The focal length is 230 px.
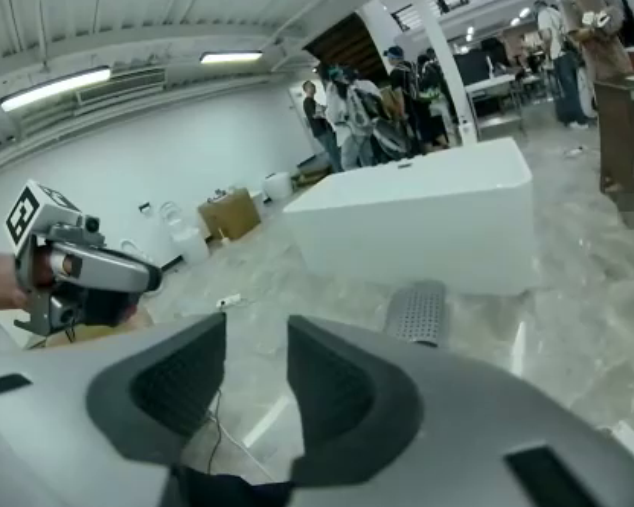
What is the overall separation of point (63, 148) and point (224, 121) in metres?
2.646

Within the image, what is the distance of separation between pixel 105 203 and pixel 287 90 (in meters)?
4.358

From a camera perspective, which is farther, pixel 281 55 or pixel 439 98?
pixel 281 55

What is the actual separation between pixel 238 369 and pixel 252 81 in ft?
14.814

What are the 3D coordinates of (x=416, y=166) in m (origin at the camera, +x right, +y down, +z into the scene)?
(0.629, -0.501, 1.347)

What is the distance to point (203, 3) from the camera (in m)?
1.328

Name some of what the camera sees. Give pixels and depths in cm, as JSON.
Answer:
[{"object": "mat", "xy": [419, 309], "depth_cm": 114.0}]

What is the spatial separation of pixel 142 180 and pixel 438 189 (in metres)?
3.420

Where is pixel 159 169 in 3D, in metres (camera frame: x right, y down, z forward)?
(-2.276, -1.170, 2.673)

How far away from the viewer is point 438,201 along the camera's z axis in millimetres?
983

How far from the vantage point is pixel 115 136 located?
2.080 metres

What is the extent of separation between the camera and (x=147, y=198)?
261.2cm

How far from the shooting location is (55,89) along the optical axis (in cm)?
93.9

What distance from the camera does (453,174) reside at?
1042 millimetres

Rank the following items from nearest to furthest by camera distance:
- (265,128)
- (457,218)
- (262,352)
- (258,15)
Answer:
(457,218) → (262,352) → (258,15) → (265,128)

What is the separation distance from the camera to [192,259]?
9.534 feet

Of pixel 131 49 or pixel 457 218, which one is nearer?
pixel 457 218

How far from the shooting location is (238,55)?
2.304 m
